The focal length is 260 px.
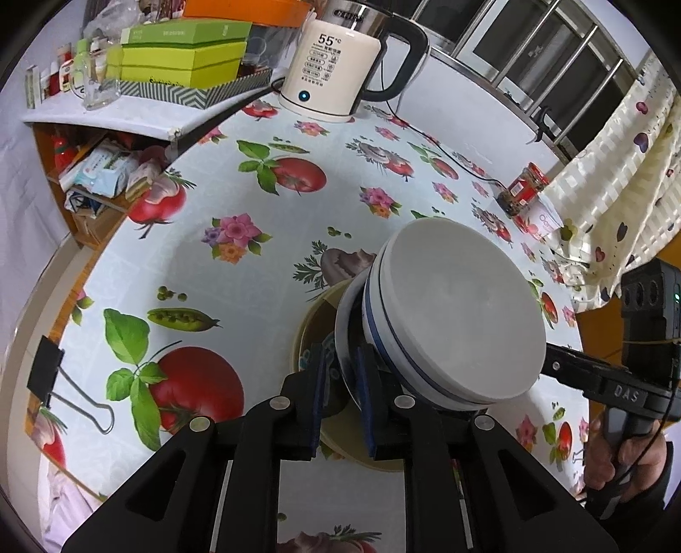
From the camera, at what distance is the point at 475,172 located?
56.0 centimetres

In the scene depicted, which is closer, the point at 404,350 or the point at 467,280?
the point at 404,350

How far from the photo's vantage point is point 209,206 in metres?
0.218

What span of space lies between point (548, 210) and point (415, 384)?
633mm

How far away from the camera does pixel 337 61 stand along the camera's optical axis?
29.2 cm

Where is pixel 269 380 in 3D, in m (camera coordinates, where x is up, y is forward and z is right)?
(-0.066, 0.168, -0.047)

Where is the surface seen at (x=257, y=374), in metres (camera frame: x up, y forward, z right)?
(-0.061, 0.167, -0.056)

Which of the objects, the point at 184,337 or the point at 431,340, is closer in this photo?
the point at 431,340

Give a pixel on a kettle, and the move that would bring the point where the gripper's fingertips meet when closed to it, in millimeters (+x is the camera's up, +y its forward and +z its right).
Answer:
(336,64), offset (377, 166, -2)

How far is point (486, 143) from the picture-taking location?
1.986 ft

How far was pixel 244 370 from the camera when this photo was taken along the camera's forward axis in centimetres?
16.5

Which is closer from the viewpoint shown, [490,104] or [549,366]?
[549,366]

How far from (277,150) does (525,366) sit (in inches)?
13.14

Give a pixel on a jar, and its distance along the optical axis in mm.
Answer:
[522, 189], 448 mm

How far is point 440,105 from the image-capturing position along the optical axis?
22.05 inches

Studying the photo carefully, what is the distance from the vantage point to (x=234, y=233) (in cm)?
21.5

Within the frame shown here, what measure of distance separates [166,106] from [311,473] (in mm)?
517

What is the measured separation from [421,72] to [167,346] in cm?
77.8

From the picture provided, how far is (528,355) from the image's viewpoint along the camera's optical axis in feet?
0.341
